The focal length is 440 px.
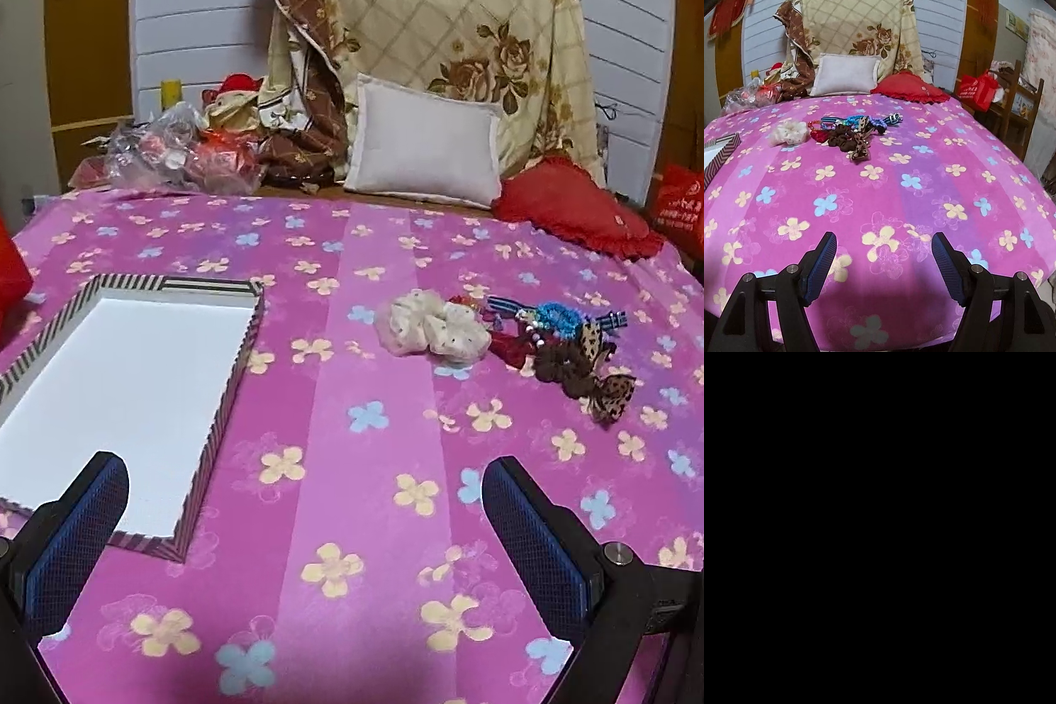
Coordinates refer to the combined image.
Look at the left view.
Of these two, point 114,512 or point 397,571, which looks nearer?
point 114,512

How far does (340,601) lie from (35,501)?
246 mm

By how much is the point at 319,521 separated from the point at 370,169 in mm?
929

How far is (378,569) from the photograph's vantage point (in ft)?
0.897

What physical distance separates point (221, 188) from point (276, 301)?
0.540m

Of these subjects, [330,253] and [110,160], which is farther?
[110,160]

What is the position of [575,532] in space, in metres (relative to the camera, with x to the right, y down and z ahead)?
(0.048, 0.038, 0.077)

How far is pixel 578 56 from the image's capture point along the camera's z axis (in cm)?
88.1

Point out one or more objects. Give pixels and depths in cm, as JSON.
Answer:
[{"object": "striped tray", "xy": [112, 405], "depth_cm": 36.0}]

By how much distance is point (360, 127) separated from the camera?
105.7 centimetres

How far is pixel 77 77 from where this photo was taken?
1.003m

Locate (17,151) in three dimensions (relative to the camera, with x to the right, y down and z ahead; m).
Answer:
(-1.238, -0.763, 1.151)

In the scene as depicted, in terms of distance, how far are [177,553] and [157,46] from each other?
1.401m

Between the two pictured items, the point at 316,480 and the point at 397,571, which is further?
the point at 316,480

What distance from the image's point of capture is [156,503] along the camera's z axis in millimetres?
290

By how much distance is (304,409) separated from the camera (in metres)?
0.389

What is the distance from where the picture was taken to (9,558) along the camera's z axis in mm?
56

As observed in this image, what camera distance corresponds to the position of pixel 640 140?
1.142 m
